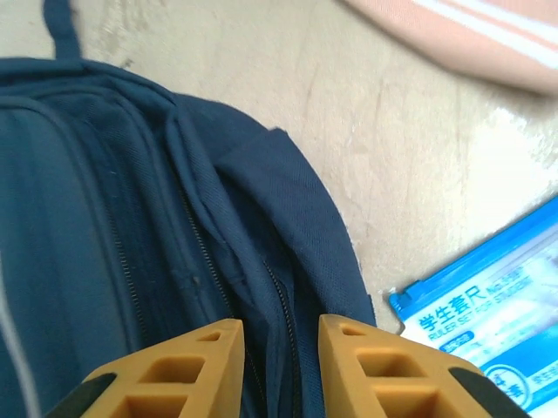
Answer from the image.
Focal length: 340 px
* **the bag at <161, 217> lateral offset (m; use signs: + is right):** -0.05
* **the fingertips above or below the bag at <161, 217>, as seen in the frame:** below
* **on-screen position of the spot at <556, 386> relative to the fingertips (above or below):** below
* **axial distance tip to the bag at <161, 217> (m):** 0.05
